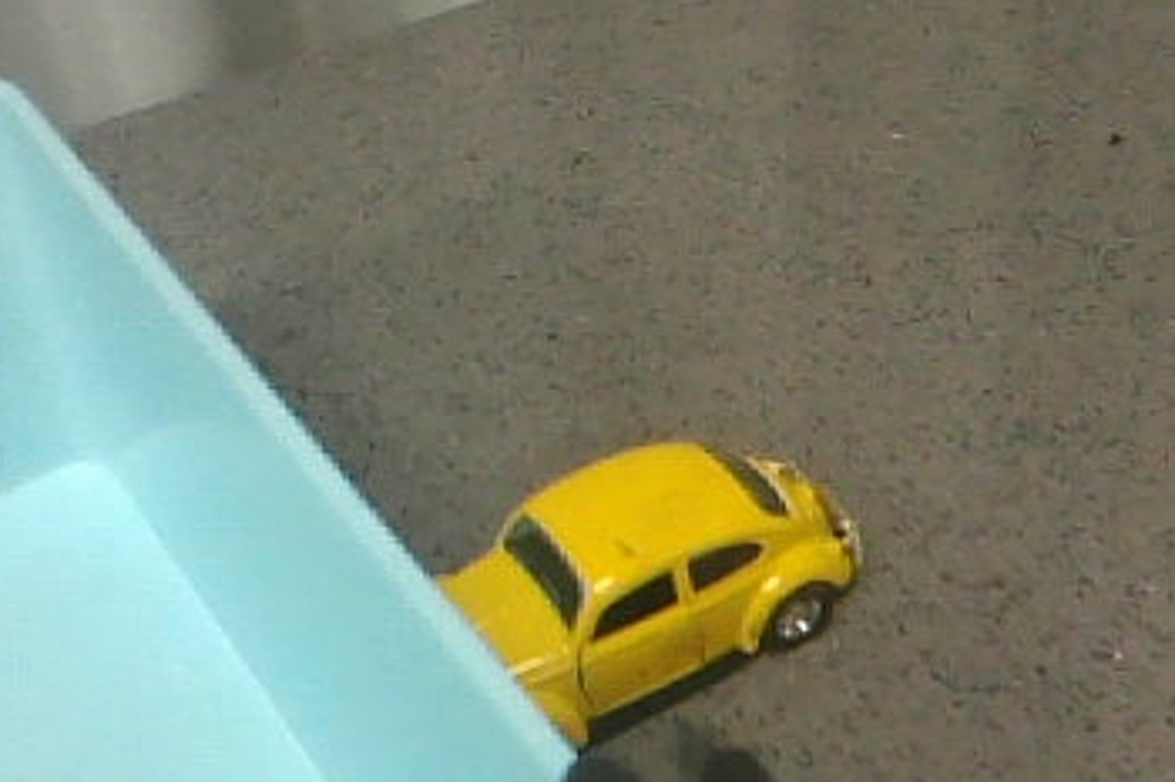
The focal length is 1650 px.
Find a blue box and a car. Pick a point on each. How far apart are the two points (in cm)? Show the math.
Blue box: pixel (52, 770), depth ≈ 33.3 cm
Car: pixel (669, 558), depth ≈ 33.1 cm
Offset across the image ≈ 13.1 cm
Depth offset = 33.3 - 33.1 = 0.2 cm
Straight-line distance = sqrt(offset across the image^2 + depth offset^2) = sqrt(13.1^2 + 0.2^2) = 13.1 cm
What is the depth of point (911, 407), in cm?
41.5
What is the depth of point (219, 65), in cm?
57.4
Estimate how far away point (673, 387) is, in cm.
42.7
